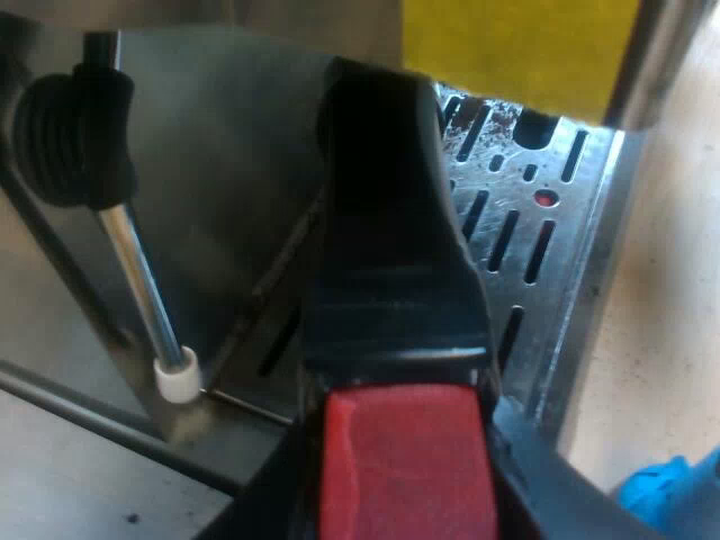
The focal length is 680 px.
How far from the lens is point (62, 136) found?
0.455 feet

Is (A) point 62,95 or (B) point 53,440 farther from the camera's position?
(B) point 53,440

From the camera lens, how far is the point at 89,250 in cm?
17.5

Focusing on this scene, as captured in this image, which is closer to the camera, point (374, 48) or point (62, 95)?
point (374, 48)

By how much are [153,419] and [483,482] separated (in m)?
0.174

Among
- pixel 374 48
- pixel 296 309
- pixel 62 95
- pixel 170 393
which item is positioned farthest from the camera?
pixel 296 309

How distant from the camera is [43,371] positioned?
0.813 ft

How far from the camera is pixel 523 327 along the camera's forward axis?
0.264 m

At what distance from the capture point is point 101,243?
173mm

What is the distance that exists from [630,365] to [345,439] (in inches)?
10.36

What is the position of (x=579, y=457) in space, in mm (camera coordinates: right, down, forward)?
(89, 72, 290)

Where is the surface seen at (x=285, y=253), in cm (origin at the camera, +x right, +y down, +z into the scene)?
(-3.5, -1.4, 28.5)

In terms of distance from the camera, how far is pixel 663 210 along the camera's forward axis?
37.5cm

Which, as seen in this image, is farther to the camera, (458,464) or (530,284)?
(530,284)

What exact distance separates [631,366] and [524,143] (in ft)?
0.380

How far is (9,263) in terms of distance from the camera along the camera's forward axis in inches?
7.43

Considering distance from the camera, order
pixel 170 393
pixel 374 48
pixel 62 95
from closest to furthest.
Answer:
1. pixel 374 48
2. pixel 62 95
3. pixel 170 393

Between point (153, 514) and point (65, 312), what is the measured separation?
75 millimetres

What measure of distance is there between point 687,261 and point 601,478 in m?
0.134

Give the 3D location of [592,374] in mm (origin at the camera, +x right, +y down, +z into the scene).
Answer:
(102, 40, 314)

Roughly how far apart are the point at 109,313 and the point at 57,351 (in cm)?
4.3

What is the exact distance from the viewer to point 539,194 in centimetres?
30.7

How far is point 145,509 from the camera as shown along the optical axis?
0.227 meters
